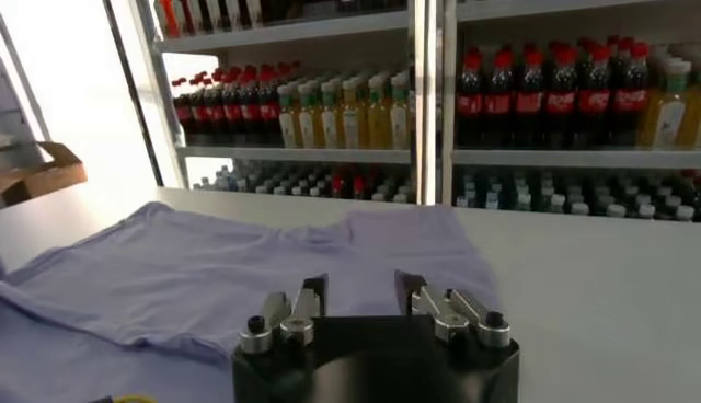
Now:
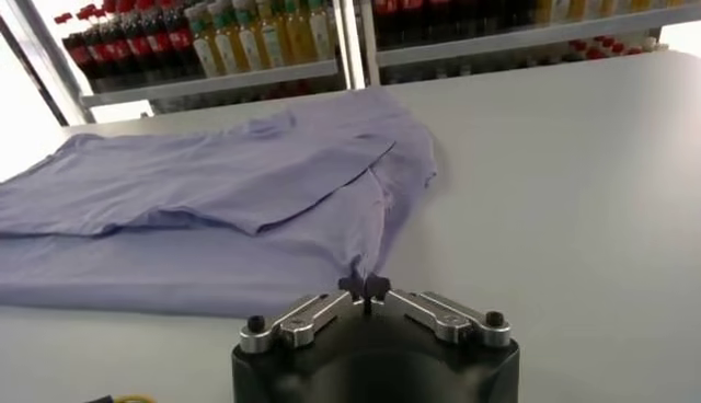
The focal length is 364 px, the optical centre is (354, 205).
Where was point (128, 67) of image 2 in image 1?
[220, 128]
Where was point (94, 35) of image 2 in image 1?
[199, 98]
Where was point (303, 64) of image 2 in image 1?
[378, 149]
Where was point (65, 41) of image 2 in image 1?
[175, 99]
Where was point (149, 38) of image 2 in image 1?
[242, 107]
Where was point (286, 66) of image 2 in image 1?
[360, 149]
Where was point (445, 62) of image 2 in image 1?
[525, 168]
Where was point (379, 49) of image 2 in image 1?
[456, 147]
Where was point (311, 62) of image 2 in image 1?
[386, 149]
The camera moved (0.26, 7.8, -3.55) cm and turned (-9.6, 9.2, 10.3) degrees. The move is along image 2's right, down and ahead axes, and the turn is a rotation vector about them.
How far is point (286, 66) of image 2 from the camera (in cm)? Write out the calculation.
Match in image 1: (360, 149)
Lens distortion: small
Corrected for the turn = (360, 149) rotated by (9.6, -9.2, -10.3) degrees = (284, 89)
Shift in y = 89 - 66 = 23 px
Pixels from centre = 89 - 205 = -116 px
Depth = (focal length * move down - pixels from centre * move ahead) / shift = (364 * 7.8 - (-116) * (-3.55)) / 23 = (2839.2 - 411.8) / 23 = 2427.4 / 23 = 105.5 cm
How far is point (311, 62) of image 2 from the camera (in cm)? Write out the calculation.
Match in image 1: (386, 149)
Lens distortion: small
Corrected for the turn = (386, 149) rotated by (9.6, -9.2, -10.3) degrees = (311, 85)
Shift in y = 85 - 62 = 23 px
Pixels from centre = 85 - 205 = -120 px
Depth = (focal length * move down - pixels from centre * move ahead) / shift = (364 * 7.8 - (-120) * (-3.55)) / 23 = (2839.2 - 426) / 23 = 2413.2 / 23 = 104.9 cm
